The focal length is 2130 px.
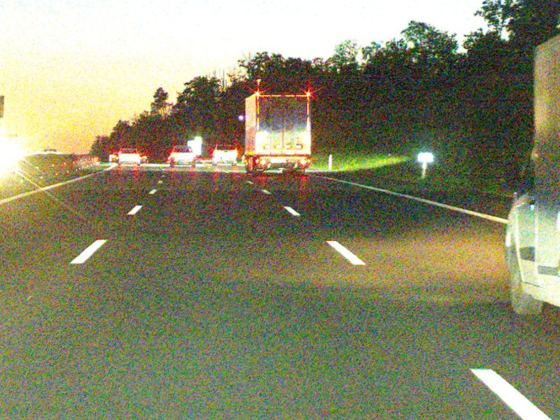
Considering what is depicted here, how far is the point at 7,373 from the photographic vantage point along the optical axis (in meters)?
13.8

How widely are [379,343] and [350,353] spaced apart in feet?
2.11

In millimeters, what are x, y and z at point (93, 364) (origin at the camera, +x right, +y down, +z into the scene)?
(-1246, 1025, 14258)

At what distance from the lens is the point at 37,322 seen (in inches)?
685

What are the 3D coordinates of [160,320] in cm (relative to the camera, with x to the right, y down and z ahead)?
(-99, 91, 1757)

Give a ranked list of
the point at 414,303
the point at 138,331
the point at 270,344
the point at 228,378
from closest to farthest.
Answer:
the point at 228,378 < the point at 270,344 < the point at 138,331 < the point at 414,303

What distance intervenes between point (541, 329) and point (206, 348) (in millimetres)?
3212

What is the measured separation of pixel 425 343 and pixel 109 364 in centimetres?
266

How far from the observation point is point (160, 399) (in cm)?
1247

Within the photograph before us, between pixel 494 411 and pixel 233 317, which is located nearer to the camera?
pixel 494 411

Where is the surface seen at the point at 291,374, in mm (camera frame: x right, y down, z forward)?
(72, 1044, 13652)

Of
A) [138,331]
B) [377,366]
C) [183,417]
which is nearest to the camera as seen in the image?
[183,417]

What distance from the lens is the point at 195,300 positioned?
19.8 meters

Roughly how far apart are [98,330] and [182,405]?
4.88 metres

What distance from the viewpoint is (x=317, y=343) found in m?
15.7

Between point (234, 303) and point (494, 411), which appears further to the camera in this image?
point (234, 303)

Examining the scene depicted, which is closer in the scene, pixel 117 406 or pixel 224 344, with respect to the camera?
pixel 117 406

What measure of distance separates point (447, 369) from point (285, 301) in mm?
5853

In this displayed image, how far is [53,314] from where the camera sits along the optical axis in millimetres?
18129

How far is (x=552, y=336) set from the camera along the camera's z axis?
16.6 m

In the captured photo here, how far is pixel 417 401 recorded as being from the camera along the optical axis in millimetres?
12419

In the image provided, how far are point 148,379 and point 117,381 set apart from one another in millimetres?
228

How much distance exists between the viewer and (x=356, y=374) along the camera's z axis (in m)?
14.1
